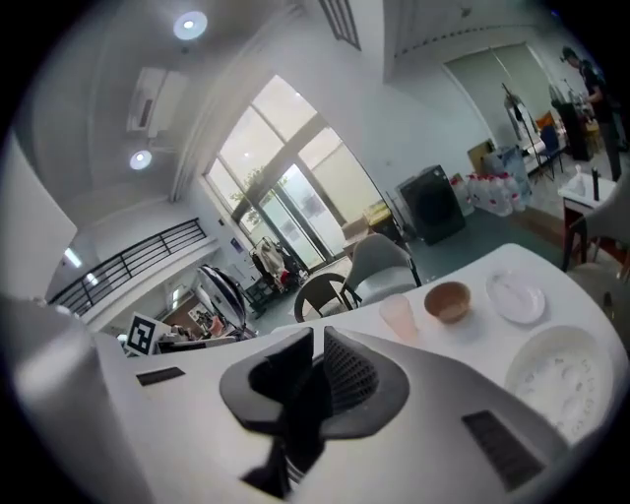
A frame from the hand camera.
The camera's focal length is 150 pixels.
camera to the point at <191, 205> distance pls
(in feet) Just the number.

24.2

Please report the distance between the lens and the point at <376, 147>. (in feet) Just the number.

11.6

Let me know the depth of the point at <304, 278>. (in feet) Just the number.

21.6

Guess how far the point at <366, 152> is from the lens. (in feet) Just the number.

12.1

What's the depth to the point at <217, 187>? (in feet) Just the number.

22.5

What's the depth of the point at <216, 163> in this frame? (in feet) Just the number.

20.2

Estimate how far from the lens the point at <371, 147> is. (in feet) Just the number.

11.8

